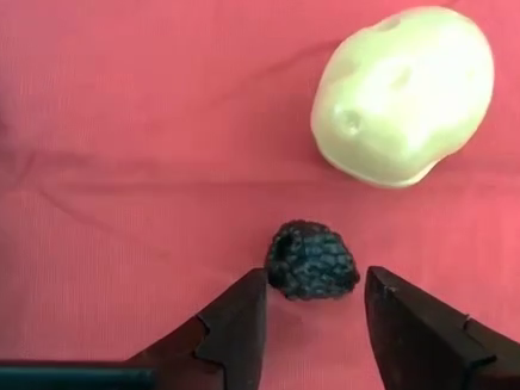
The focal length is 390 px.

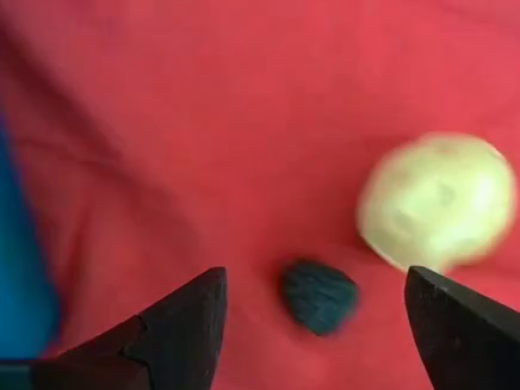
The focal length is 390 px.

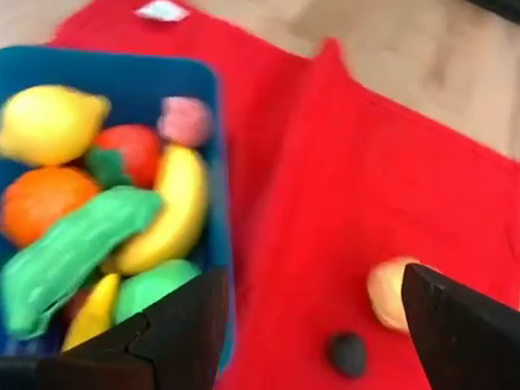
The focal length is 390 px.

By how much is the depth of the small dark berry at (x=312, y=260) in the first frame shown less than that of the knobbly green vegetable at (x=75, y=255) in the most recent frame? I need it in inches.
3.0 inches

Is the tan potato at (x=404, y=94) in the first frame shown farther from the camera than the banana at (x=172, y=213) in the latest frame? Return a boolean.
False

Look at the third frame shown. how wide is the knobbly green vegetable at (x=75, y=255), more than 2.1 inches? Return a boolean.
False

